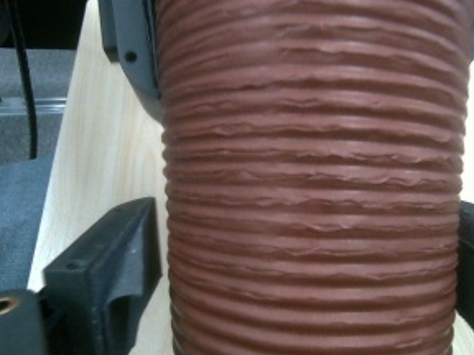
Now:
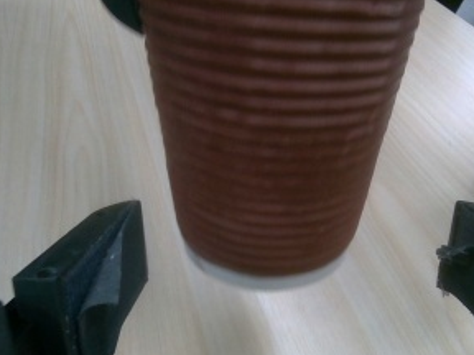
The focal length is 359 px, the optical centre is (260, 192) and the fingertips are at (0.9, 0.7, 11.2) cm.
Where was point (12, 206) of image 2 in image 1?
[87, 201]
